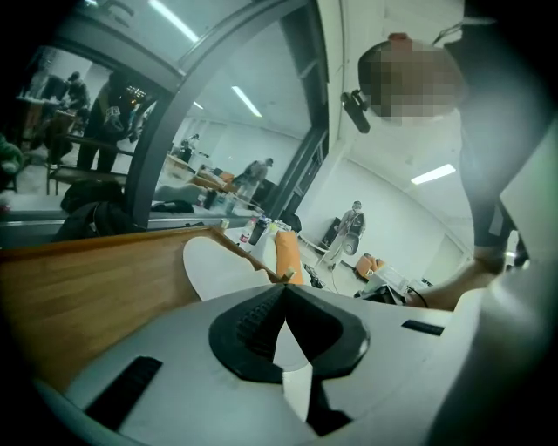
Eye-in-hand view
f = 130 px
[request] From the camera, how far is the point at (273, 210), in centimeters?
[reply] ~202.3cm
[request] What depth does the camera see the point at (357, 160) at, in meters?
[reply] ~3.138m
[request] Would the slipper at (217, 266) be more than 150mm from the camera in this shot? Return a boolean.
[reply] true
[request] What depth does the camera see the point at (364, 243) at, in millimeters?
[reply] ~3180mm
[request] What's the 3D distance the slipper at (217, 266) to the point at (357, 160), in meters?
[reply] ~4.060m
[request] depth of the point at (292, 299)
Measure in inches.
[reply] ~3.7in
